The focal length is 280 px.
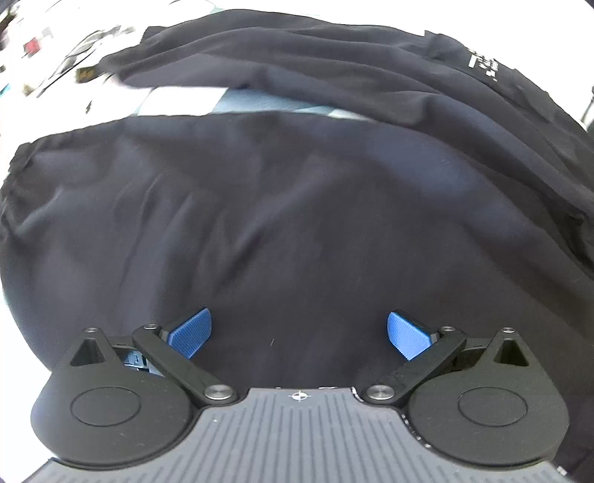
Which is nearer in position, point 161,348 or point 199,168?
point 161,348

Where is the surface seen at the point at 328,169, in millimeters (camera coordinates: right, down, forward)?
(21, -53, 187)

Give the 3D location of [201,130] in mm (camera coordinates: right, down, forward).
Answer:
(-78, -94, 201)

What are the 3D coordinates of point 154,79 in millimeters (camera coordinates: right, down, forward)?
(-173, -201, 256)

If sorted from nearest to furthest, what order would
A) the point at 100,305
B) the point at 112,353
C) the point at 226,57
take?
the point at 112,353, the point at 100,305, the point at 226,57

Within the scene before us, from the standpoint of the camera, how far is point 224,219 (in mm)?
173

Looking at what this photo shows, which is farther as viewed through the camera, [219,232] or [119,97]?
[119,97]

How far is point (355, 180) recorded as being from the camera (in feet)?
0.602

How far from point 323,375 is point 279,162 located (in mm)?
142

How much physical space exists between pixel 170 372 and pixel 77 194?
21.0cm

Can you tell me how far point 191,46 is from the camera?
0.872 ft

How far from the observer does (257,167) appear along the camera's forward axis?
0.189m

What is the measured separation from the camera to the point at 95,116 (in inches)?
9.73

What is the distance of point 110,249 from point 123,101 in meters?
0.215

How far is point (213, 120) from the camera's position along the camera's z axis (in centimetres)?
20.4

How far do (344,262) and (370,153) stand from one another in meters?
0.084

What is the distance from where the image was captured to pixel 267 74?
22.7cm

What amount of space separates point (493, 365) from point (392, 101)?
0.737 ft

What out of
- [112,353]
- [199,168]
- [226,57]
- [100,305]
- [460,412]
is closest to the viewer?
[460,412]

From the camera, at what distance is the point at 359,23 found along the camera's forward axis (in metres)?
0.356

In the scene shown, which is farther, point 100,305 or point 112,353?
point 100,305

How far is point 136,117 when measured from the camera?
8.44 inches

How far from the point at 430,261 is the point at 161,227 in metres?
0.175
